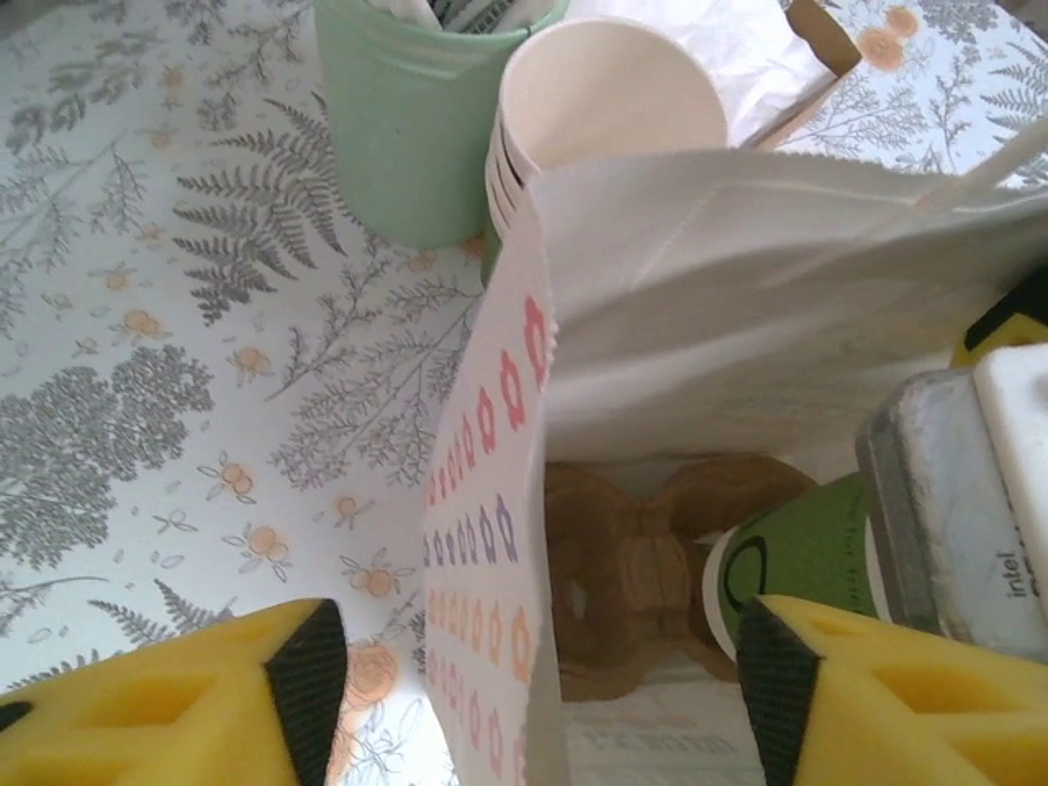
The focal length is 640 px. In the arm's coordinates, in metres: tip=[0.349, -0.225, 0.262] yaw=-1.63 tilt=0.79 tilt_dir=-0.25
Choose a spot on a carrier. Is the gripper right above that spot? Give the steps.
Carrier: pixel (639, 559)
Where the gripper would land: (447, 613)
Offset right in the image: about 0.082 m
Offset up in the image: about 0.023 m
Image right, in the arm's axes = (cos(yaw), sin(yaw)) = (cos(-1.63), sin(-1.63)) = (-0.059, -0.998)
Image up, in the arm's axes = (-sin(yaw), cos(yaw)) = (0.998, -0.059)
Move = offset right * image right + offset up * image up = 0.082 * (-0.059, -0.998) + 0.023 * (0.998, -0.059) = (0.018, -0.083) m
Goal = tip + move = (0.349, -0.225) + (0.018, -0.083) = (0.367, -0.308) m
Length of the move = sqrt(0.018^2 + (-0.083)^2) = 0.085 m
Lined up (within 0.02 m)? 0.085 >= 0.02, so no
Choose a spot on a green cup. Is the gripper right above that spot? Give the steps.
Green cup: pixel (804, 559)
Where the gripper would land: (447, 613)
Offset right in the image: about 0.094 m
Offset up in the image: about 0.015 m
Image right, in the arm's axes = (cos(yaw), sin(yaw)) = (cos(-1.63), sin(-1.63)) = (-0.059, -0.998)
Image up, in the arm's axes = (-sin(yaw), cos(yaw)) = (0.998, -0.059)
Move = offset right * image right + offset up * image up = 0.094 * (-0.059, -0.998) + 0.015 * (0.998, -0.059) = (0.009, -0.095) m
Goal = tip + move = (0.349, -0.225) + (0.009, -0.095) = (0.358, -0.320) m
Length of the move = sqrt(0.009^2 + (-0.095)^2) = 0.095 m
Lined up (within 0.02 m)? 0.095 >= 0.02, so no
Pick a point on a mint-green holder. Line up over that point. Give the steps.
Mint-green holder: pixel (410, 130)
Where the gripper would land: (447, 613)
Offset right in the image: about -0.028 m
Offset up in the image: about 0.200 m
Image right, in the arm's axes = (cos(yaw), sin(yaw)) = (cos(-1.63), sin(-1.63)) = (-0.059, -0.998)
Image up, in the arm's axes = (-sin(yaw), cos(yaw)) = (0.998, -0.059)
Move = offset right * image right + offset up * image up = -0.028 * (-0.059, -0.998) + 0.200 * (0.998, -0.059) = (0.201, 0.016) m
Goal = tip + move = (0.349, -0.225) + (0.201, 0.016) = (0.550, -0.209) m
Length of the move = sqrt(0.201^2 + 0.016^2) = 0.202 m
Lined up before the move (within 0.02 m)? 0.202 >= 0.02, so no
